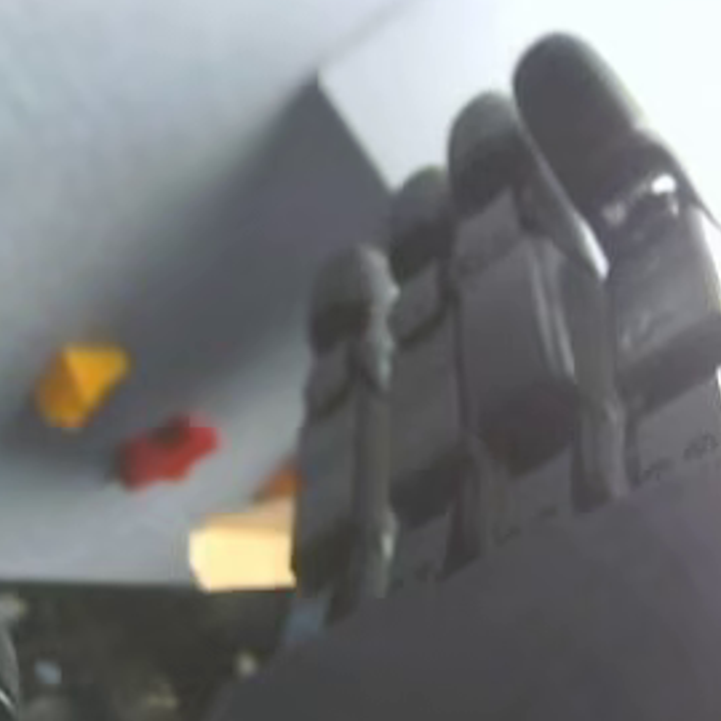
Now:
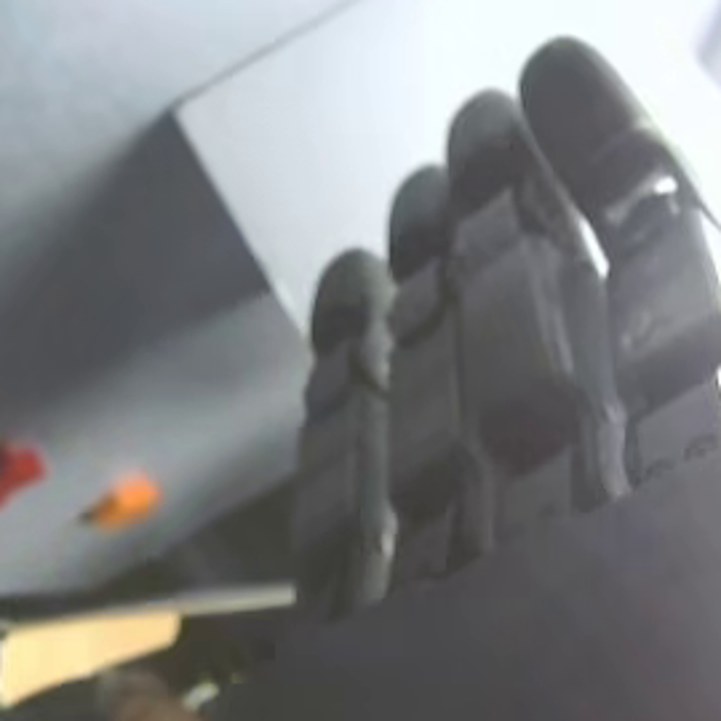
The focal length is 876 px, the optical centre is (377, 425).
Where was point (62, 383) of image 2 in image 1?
[234, 350]
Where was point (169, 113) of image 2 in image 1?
[314, 76]
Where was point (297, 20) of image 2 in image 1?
out of view
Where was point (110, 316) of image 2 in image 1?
[271, 281]
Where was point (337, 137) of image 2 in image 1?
[456, 73]
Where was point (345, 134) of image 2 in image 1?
[463, 70]
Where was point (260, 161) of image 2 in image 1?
[390, 103]
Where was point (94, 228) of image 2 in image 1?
[255, 191]
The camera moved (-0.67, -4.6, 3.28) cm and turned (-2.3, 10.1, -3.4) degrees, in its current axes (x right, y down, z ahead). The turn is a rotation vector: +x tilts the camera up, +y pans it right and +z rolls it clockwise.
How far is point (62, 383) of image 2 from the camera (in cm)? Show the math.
In image 1: (234, 350)
Lens distortion: small
Corrected for the turn = (234, 350) rotated by (2.3, -10.1, 3.4) degrees = (74, 297)
Parallax in y = 297 - 383 = -86 px
Pixels from centre = 297 - 425 = -128 px
Depth = (focal length × move down - pixels from centre × move ahead) / parallax = (876 × (-4.6) - (-128) × 3.28) / (-86) = (-4029.6 - (-419.84)) / (-86) = -3609.76 / (-86) = 42.0 cm
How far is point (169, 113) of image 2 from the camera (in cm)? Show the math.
In image 1: (314, 76)
Lens distortion: small
Corrected for the turn = (314, 76) rotated by (2.3, -10.1, 3.4) degrees = (176, 16)
Parallax in y = 16 - 113 = -97 px
Pixels from centre = 16 - 425 = -409 px
Depth = (focal length × move down - pixels from centre × move ahead) / parallax = (876 × (-4.6) - (-409) × 3.28) / (-97) = (-4029.6 - (-1341.52)) / (-97) = -2688.08 / (-97) = 27.7 cm
